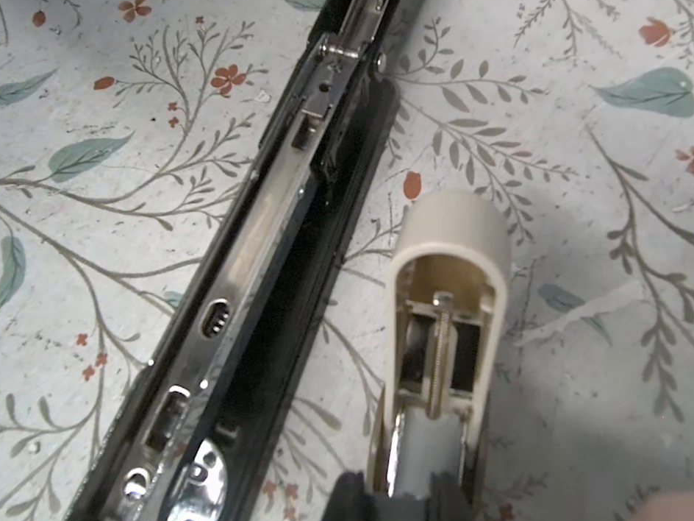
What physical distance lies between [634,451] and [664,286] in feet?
0.148

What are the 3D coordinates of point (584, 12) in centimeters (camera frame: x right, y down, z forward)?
(9.0, -8.8, 17.2)

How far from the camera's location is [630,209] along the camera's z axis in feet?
0.486

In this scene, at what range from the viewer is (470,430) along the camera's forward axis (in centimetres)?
11.5

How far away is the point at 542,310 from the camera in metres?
0.144

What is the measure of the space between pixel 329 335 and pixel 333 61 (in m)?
0.079

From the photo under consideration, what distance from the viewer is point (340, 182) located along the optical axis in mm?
159

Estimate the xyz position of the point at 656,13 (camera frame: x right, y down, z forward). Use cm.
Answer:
(11.5, -8.6, 16.6)

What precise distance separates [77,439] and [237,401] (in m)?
0.053

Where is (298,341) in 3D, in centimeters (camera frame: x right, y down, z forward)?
(-1.3, 2.1, 14.7)

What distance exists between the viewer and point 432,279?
0.089 metres

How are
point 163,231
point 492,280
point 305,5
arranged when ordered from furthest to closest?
point 305,5 > point 163,231 > point 492,280

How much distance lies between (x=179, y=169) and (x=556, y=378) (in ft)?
0.462

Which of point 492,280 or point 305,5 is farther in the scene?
point 305,5

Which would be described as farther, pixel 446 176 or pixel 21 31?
pixel 21 31

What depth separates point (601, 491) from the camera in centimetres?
12.9

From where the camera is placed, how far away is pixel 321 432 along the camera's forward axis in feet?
0.479

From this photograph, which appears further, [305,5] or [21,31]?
[21,31]

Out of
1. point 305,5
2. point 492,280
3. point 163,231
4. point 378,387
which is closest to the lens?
point 492,280

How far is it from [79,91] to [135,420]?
0.136 meters

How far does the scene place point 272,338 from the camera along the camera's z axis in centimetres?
14.8

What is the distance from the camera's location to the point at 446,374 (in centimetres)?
11.1

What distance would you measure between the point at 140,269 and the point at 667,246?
0.554 ft
